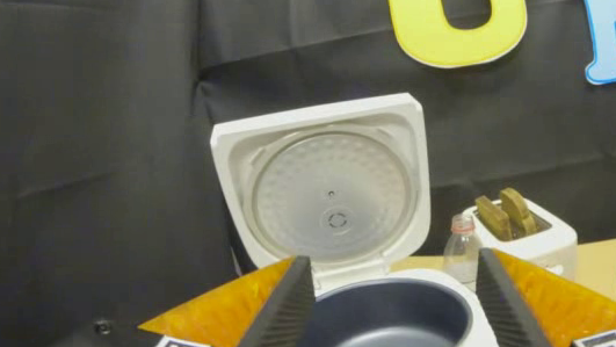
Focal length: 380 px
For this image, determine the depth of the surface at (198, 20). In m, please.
0.965 m

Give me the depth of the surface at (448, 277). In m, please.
0.479 m

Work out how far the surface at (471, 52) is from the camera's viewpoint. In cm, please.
69.8 cm

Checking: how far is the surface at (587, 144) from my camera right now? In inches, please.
25.5 in

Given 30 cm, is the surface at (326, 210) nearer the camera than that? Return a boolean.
false

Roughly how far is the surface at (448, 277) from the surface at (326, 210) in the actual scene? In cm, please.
20.1 cm

